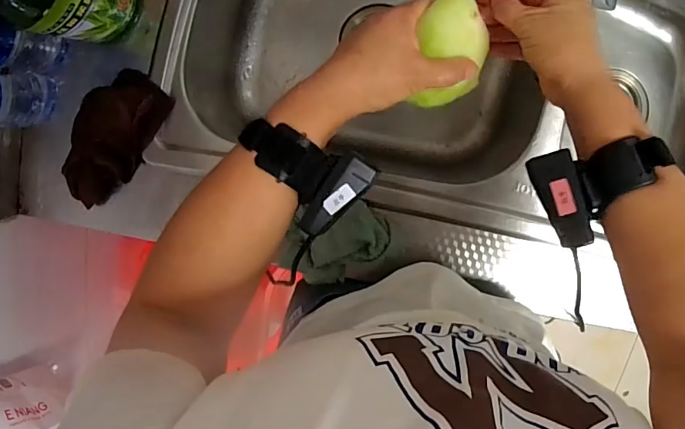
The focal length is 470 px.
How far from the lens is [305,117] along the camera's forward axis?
332mm

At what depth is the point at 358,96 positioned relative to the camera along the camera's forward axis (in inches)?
13.20

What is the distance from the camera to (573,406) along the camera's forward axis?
229 mm

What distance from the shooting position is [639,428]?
21.3 centimetres

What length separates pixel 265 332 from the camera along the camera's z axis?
0.693m

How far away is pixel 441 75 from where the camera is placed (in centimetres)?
34.8

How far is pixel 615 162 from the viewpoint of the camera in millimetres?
276

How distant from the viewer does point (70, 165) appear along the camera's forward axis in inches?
18.60

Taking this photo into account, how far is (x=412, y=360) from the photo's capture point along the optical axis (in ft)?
0.877
